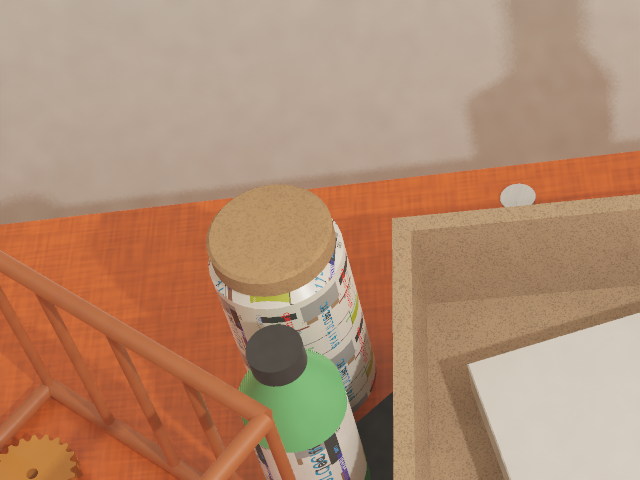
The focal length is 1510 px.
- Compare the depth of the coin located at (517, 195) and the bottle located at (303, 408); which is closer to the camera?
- The bottle
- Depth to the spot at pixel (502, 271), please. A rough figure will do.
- 910 mm
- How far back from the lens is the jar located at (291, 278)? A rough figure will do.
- 790 mm
